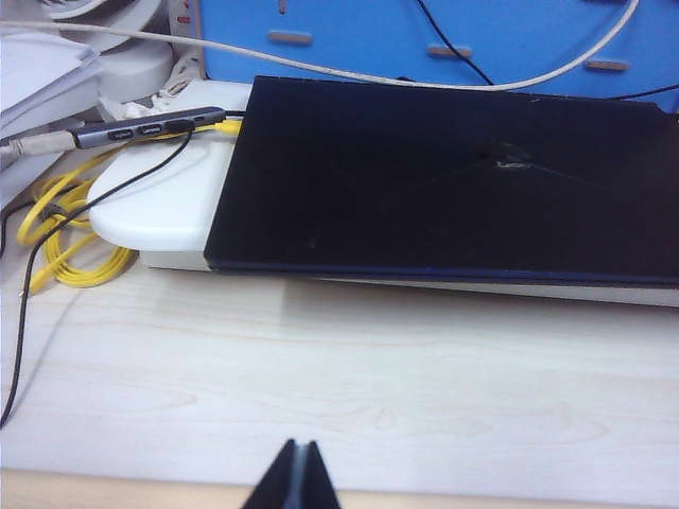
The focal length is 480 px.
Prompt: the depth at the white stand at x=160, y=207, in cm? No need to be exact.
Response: Estimated at 31 cm.

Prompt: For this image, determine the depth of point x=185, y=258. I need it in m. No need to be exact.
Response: Looks like 0.31 m.

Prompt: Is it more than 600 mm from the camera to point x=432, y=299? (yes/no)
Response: No

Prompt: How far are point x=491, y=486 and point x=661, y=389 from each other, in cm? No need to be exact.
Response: Approximately 13 cm.

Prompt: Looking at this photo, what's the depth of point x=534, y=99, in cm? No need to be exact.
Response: Somewhere near 43 cm.

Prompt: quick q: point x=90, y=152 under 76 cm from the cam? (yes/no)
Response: Yes

